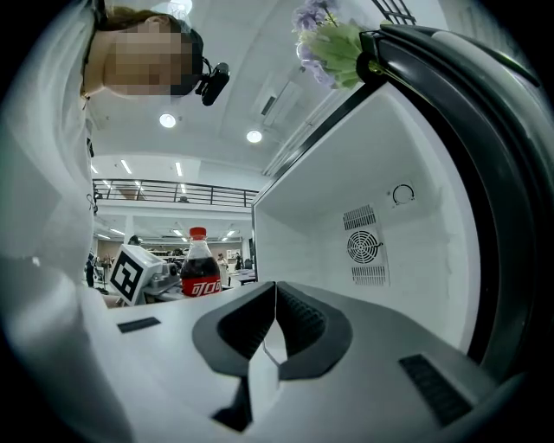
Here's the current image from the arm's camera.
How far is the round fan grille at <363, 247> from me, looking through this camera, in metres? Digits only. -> 0.277
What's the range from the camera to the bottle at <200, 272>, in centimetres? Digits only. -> 16.6
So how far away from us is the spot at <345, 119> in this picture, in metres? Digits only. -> 0.125
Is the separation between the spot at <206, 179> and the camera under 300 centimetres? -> no
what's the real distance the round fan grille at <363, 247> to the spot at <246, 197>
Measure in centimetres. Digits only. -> 470.5
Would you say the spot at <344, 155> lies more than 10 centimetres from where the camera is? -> yes
